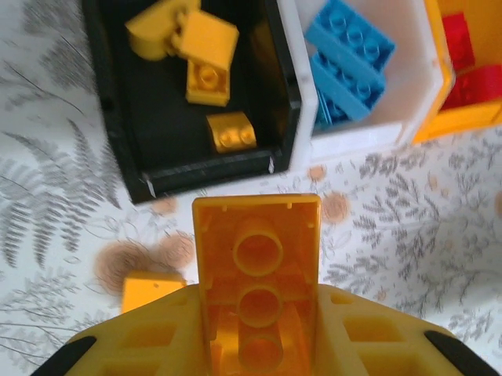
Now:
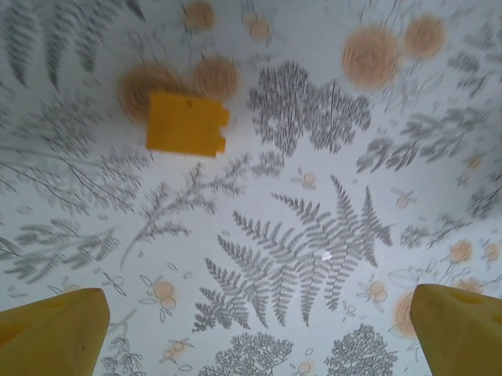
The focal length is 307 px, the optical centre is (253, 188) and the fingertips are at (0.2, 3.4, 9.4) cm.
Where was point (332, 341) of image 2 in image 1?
out of view
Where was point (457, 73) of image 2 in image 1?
[361, 231]
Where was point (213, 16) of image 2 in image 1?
[175, 202]
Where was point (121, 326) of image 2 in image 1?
out of view
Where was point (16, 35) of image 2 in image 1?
[12, 227]
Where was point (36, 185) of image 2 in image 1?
[11, 353]
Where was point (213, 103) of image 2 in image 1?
[174, 281]
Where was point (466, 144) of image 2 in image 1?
[373, 283]
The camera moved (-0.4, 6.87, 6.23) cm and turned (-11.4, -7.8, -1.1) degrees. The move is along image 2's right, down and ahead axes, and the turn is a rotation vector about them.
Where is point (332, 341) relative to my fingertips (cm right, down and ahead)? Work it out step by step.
In image 1: out of view, so can't triangulate
Depth by eye: about 23.0 cm
Right of the camera: about 6.0 cm
Down from the camera: about 11.6 cm
Offset = (right, down, depth) - fingertips = (6.0, 11.6, 23.0) - (0.2, 3.4, 9.4) = (5.8, 8.2, 13.6) cm
Is that point where the fingertips would close? no
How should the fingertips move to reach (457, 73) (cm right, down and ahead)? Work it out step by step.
In image 1: (361, 231)
Lens distortion: small
Corrected for the turn = (361, 231) rotated by (11.4, 7.8, 1.1) degrees = (409, 173)
Shift in y = 173 - 73 = 100 px
Pixels from centre = 173 - 188 = -15 px
Depth = (focal length * move down - pixels from centre * move ahead) / shift = (307 * 6.87 - (-15) * 6.23) / 100 = (2109.09 - (-93.45)) / 100 = 2202.54 / 100 = 22.0 cm
Right of the camera: about 14.8 cm
Down from the camera: about -8.4 cm
Offset = (right, down, depth) - fingertips = (14.8, -8.4, 22.0) - (0.2, 3.4, 9.4) = (14.6, -11.8, 12.6) cm
Is that point where the fingertips would close? no
